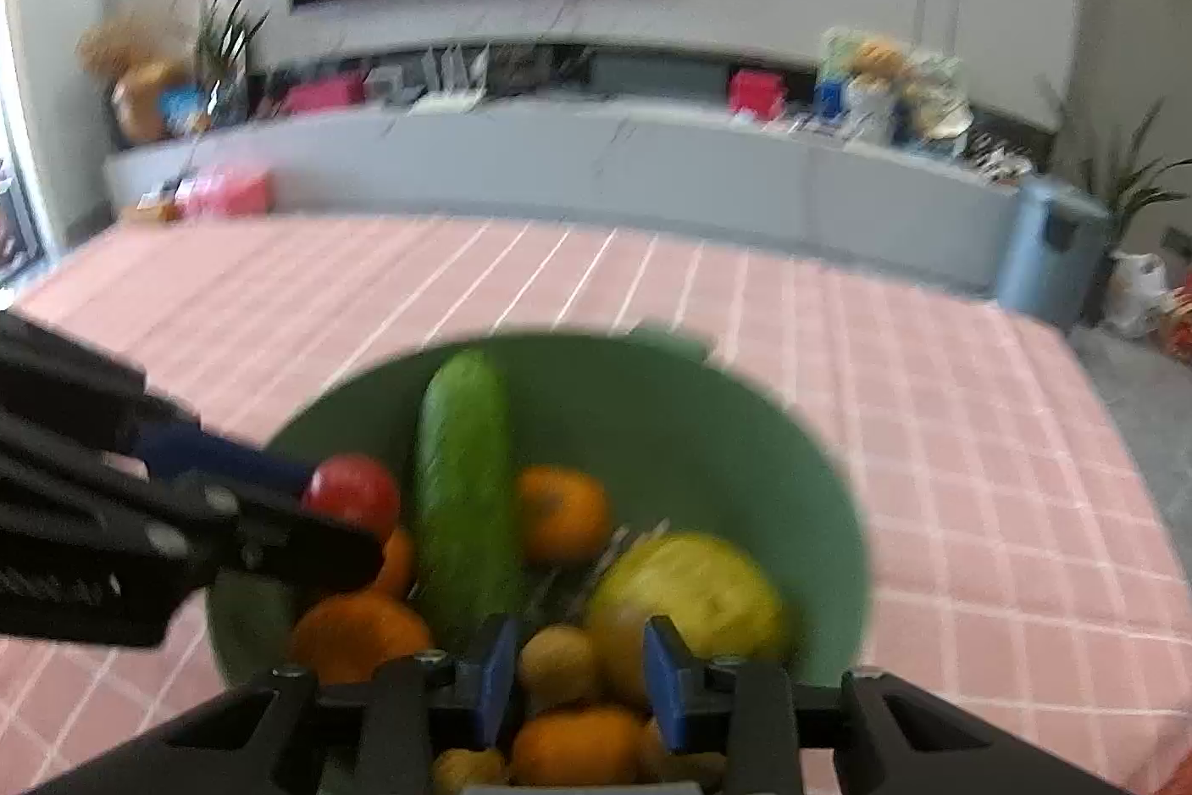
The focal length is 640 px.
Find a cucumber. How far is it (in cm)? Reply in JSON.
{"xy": [464, 485], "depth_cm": 20.0}
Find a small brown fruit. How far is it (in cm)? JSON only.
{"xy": [559, 663], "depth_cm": 17.5}
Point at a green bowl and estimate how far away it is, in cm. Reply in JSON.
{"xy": [676, 417], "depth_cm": 24.2}
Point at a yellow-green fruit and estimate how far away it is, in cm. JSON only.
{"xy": [684, 595], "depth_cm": 17.6}
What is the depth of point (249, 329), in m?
0.410
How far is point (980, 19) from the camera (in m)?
1.103
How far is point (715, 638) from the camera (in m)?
0.168
